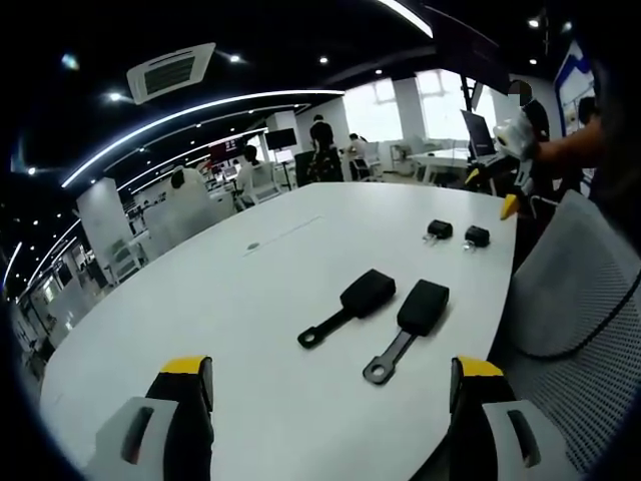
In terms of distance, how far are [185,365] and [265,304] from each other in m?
0.283

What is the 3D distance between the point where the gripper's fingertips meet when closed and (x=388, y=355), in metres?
0.130

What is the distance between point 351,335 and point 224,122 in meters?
6.965

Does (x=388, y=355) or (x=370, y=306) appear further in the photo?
(x=370, y=306)

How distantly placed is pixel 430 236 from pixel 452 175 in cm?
233.5

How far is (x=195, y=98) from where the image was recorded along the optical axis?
9.082 feet

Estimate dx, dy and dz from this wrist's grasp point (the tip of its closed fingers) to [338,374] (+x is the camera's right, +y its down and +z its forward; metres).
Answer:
(0.004, 0.076, 0.100)

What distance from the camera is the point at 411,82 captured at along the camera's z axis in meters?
3.136

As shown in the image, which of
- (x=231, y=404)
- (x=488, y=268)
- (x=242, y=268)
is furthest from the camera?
(x=242, y=268)

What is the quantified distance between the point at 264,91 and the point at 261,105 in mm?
958

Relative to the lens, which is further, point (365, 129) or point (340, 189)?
point (365, 129)

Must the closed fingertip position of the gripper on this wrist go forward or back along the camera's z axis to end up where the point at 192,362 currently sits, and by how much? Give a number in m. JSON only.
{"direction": "back", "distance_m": 0.038}

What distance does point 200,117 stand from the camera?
12.019 ft

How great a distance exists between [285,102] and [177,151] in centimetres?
363.6

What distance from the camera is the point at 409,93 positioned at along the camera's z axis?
10.913 ft

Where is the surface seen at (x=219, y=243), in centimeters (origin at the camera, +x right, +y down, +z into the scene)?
(-40.3, -4.7, 69.0)

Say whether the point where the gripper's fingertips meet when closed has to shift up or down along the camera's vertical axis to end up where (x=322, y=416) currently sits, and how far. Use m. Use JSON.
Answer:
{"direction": "down", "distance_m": 0.106}

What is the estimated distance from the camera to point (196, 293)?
0.427m

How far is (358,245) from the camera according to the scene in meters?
0.468

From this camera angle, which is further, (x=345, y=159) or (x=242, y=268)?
(x=345, y=159)

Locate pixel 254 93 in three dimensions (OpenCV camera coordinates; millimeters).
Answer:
(-1738, -3688, 3540)

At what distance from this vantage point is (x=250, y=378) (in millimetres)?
224

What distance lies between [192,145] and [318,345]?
7.287 meters

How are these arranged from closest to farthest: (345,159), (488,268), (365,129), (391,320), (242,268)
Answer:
(391,320)
(488,268)
(242,268)
(345,159)
(365,129)

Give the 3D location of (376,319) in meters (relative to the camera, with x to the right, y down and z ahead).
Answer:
(0.061, 0.086, 0.277)

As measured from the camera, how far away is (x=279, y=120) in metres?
5.425

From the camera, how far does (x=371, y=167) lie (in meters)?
4.193
